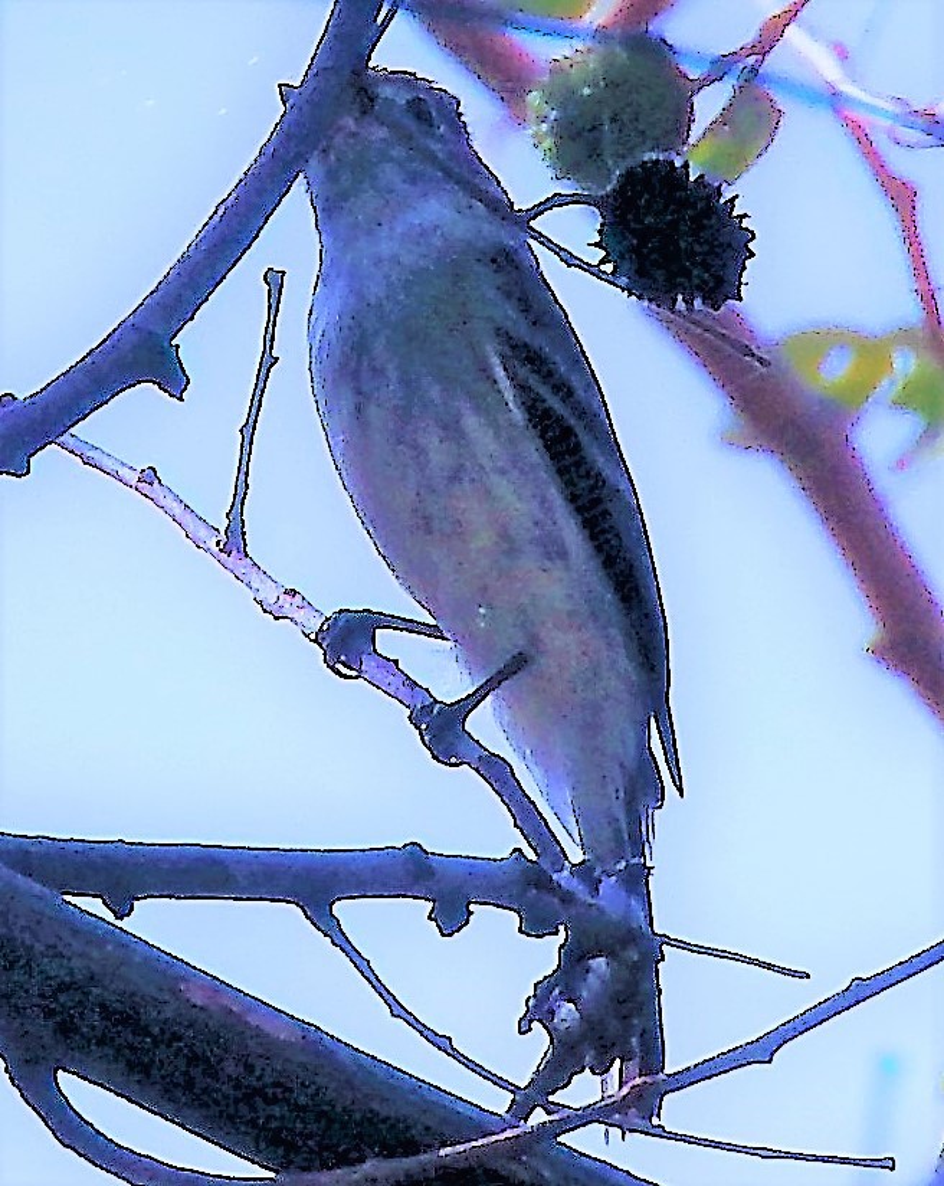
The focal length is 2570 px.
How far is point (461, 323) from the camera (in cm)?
40.8
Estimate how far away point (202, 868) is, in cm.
25.9
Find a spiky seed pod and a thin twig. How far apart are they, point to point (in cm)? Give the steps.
Spiky seed pod: pixel (610, 110), depth ~ 30.4 cm
Thin twig: pixel (253, 421), depth ~ 34.1 cm
Difference across the image ~ 5.7 cm
Depth difference = 34.1 - 30.4 = 3.7 cm
Straight-line distance = sqrt(difference across the image**2 + depth difference**2) = sqrt(5.7**2 + 3.7**2) = 6.8 cm
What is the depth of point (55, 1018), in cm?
24.4
